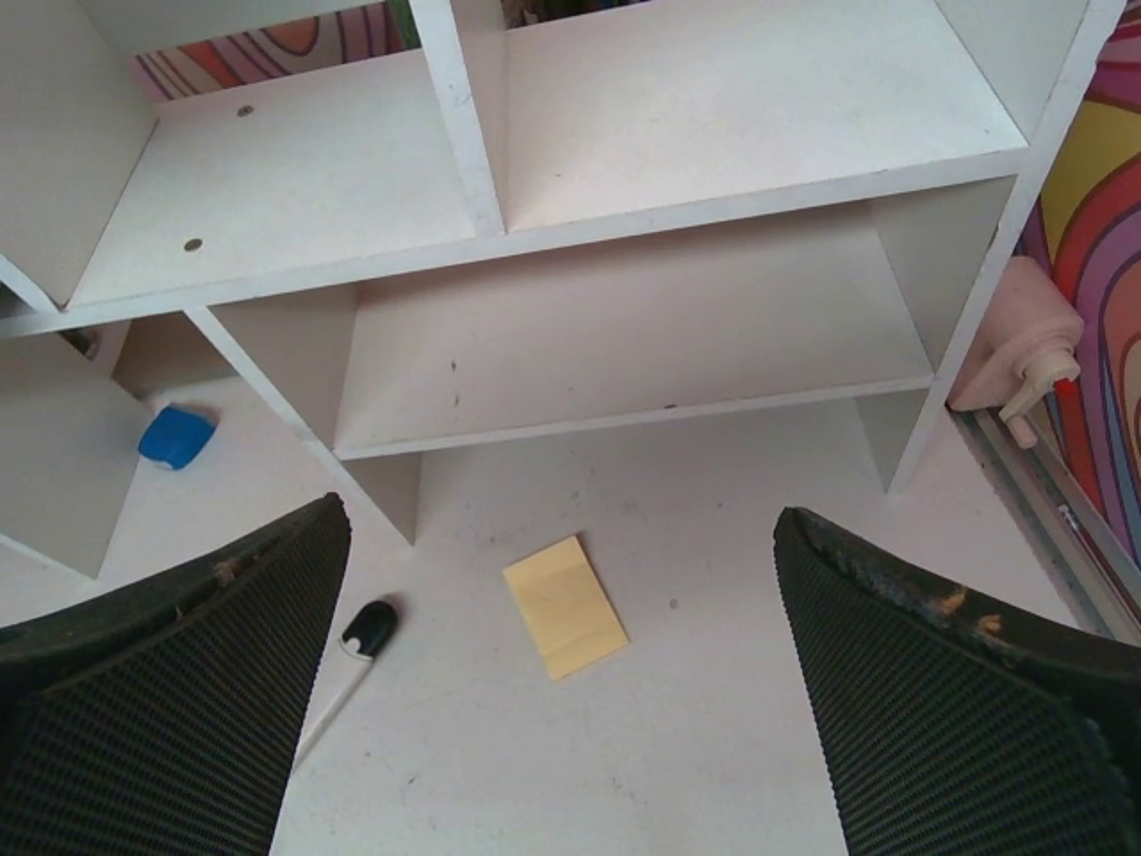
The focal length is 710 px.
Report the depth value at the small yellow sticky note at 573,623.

16.8 inches

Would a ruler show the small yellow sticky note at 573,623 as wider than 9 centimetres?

no

